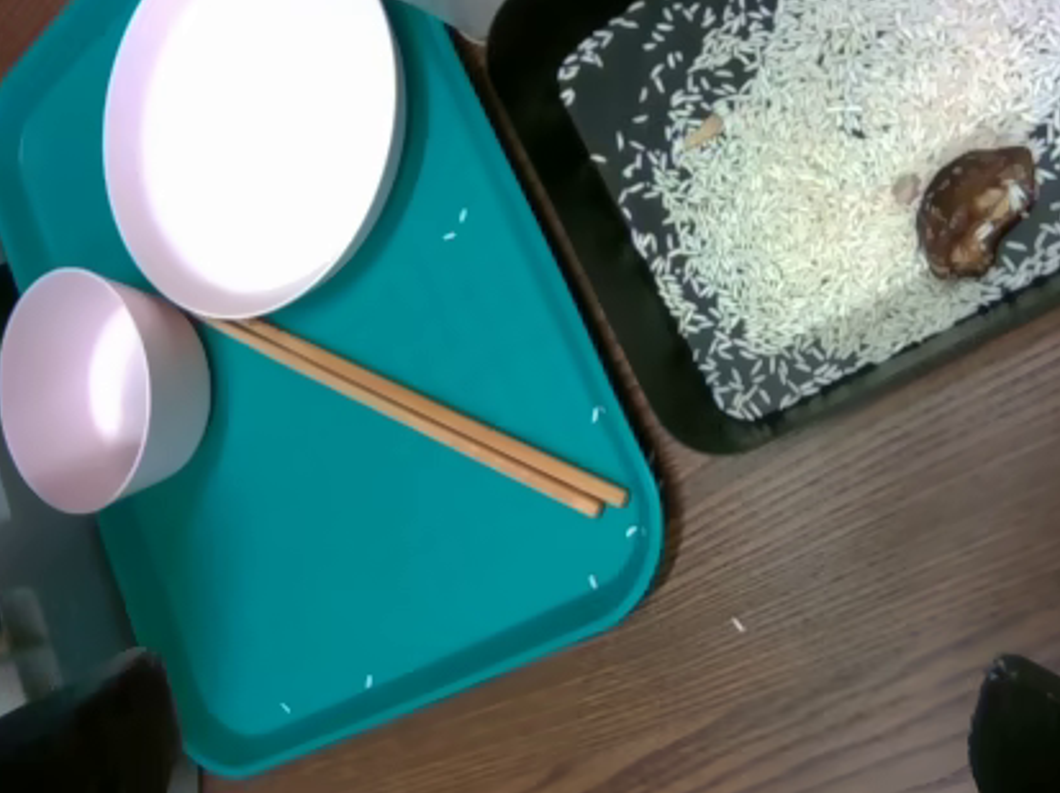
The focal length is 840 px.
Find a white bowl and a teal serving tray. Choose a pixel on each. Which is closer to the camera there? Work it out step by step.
White bowl: pixel (101, 381), depth: about 44.5 cm
Teal serving tray: pixel (352, 573), depth: about 39.1 cm
Depths: 39.1 < 44.5
Closer to the camera: teal serving tray
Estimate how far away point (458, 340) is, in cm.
36.2
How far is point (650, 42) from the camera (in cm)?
32.1
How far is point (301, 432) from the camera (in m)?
0.40
